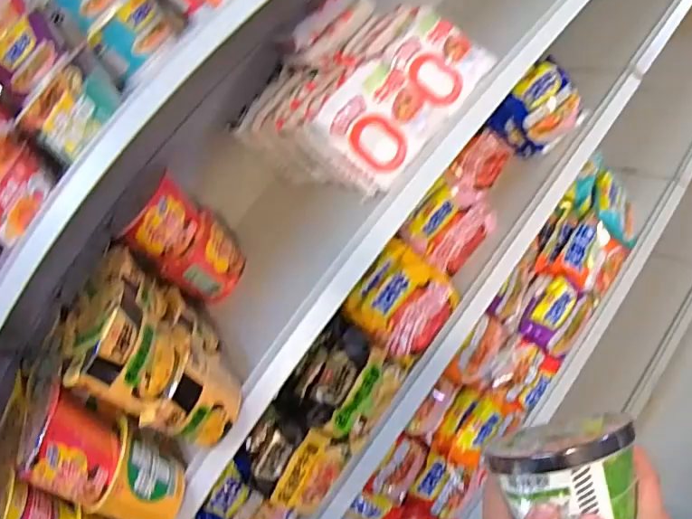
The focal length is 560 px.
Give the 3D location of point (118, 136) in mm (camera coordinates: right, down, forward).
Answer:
(-281, -131, 617)

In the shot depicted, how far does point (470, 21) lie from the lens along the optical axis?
1190mm

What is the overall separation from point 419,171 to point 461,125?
0.312 ft

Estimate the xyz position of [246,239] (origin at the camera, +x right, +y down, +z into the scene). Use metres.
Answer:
(-0.199, -0.034, 1.094)

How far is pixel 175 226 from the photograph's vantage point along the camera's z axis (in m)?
0.89

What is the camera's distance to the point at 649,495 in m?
0.34

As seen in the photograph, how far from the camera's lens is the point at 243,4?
610mm

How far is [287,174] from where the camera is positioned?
1.03m

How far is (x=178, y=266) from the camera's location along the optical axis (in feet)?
2.96

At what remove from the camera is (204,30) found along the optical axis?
621mm

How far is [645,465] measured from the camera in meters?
0.36

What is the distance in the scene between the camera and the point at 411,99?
30.99 inches

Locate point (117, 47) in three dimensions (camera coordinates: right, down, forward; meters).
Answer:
(-0.382, -0.302, 0.779)
